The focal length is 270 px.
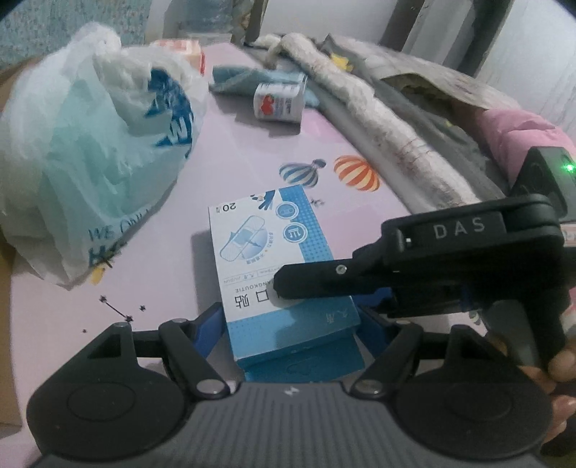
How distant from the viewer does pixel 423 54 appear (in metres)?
2.24

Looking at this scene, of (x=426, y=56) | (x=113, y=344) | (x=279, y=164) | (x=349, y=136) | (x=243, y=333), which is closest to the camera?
(x=113, y=344)

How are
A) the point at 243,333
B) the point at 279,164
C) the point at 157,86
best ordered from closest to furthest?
the point at 243,333, the point at 157,86, the point at 279,164

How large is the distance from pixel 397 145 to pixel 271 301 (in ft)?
0.92

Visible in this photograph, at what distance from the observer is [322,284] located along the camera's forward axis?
0.12 metres

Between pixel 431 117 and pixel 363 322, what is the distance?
1.705 feet

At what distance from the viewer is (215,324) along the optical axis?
12.8cm

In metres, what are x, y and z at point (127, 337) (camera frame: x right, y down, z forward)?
(-0.057, 0.032, 0.079)

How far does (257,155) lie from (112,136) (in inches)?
6.86

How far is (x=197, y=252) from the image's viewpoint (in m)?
0.20

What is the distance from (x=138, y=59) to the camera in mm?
137

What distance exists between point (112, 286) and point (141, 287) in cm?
2.3

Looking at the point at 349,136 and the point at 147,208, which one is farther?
the point at 349,136

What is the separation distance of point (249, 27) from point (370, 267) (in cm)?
190.4

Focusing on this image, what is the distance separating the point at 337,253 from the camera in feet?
0.77

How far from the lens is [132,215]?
170 millimetres

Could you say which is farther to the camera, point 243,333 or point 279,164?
point 279,164

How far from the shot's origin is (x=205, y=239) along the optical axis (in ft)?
0.69

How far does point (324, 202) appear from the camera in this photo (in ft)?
0.88

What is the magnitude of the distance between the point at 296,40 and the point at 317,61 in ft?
0.35

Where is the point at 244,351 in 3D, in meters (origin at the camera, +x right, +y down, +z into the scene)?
(-0.023, 0.052, 0.125)

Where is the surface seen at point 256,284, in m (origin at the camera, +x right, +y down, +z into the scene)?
(-0.019, 0.021, 0.145)

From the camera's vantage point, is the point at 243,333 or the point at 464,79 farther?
the point at 464,79
